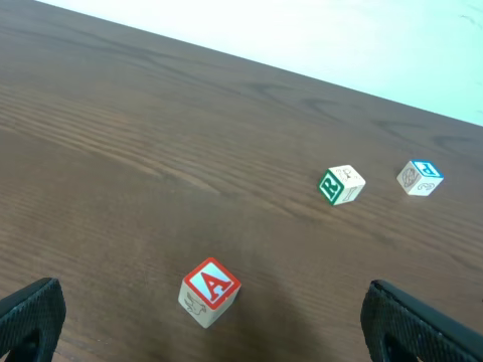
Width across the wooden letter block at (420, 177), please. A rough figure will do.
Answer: About 0.04 m, judging by the image.
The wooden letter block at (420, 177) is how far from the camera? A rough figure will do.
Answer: Roughly 0.36 m from the viewpoint.
